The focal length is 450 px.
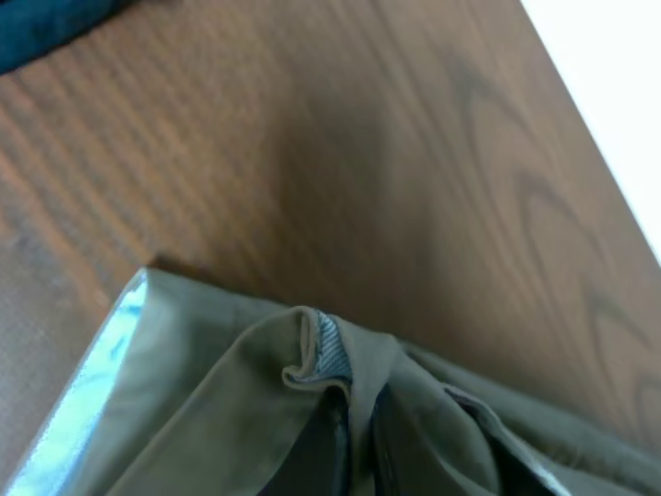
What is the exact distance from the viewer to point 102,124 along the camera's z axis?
191mm

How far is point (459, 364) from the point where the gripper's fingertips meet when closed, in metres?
0.19

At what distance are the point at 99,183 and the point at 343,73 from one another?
0.14 meters

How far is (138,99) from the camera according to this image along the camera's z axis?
0.651 feet

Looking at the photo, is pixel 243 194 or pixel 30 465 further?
pixel 243 194

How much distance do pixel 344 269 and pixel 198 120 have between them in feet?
0.33

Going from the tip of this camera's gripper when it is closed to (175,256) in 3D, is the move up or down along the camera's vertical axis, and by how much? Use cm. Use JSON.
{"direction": "up", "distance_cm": 3.0}

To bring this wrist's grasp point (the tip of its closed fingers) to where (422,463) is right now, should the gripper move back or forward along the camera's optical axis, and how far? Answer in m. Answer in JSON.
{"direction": "back", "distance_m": 0.035}

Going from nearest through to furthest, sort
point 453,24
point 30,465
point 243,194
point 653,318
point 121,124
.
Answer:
point 30,465
point 121,124
point 243,194
point 453,24
point 653,318

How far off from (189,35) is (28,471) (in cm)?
19.0

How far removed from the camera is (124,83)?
0.644 ft

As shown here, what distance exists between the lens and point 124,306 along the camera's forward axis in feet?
0.61

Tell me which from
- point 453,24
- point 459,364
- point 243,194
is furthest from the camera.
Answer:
point 453,24

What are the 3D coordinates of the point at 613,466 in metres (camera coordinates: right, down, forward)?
(0.212, 0.164, 0.317)

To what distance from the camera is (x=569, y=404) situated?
12.27 inches

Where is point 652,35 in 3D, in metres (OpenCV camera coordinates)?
(0.214, -0.142, 0.281)

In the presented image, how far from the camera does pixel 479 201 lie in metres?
0.29

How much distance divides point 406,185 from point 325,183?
0.174ft

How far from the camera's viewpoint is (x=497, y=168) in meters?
0.30

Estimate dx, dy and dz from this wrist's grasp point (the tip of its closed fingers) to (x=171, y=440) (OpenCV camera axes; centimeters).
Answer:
(-6.5, 3.8, 7.5)

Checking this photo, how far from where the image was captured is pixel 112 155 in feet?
0.63

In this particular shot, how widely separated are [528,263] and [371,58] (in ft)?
0.57

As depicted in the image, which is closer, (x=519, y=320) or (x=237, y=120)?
(x=237, y=120)

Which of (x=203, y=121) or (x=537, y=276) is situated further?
(x=537, y=276)

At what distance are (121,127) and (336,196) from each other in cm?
10.5

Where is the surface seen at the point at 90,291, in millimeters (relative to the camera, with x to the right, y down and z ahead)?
(-95, 17, 184)

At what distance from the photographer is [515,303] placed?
0.29m
